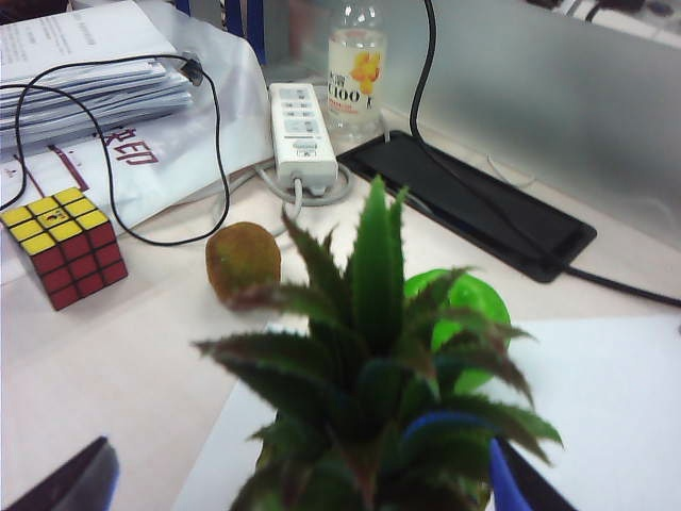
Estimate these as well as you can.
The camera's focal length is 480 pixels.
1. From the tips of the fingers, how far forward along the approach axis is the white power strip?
38.7 cm
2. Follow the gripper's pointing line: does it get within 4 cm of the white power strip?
no
